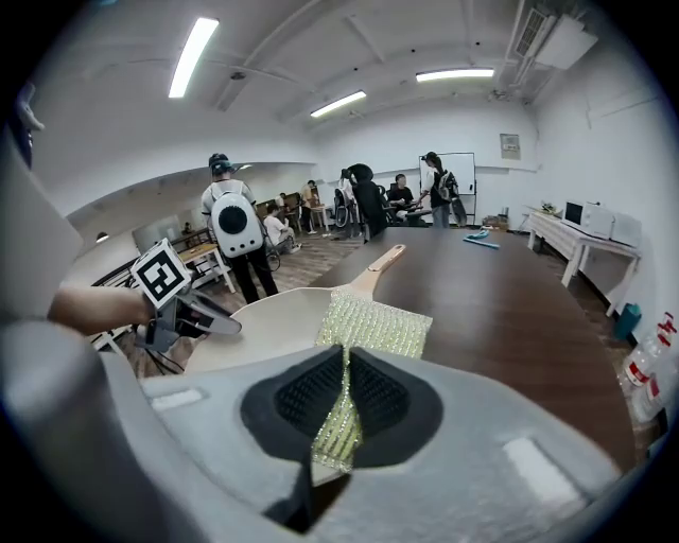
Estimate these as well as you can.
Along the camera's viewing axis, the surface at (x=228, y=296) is 201.4 centimeters out.
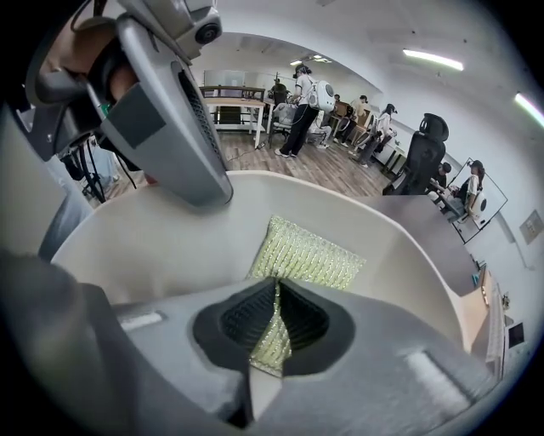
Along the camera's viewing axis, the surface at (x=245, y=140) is 230.7 centimeters out.
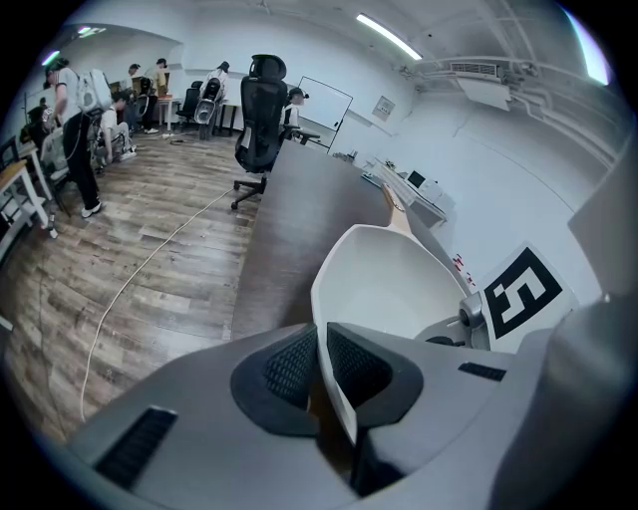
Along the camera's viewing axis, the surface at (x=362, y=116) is 322.0 centimeters out.
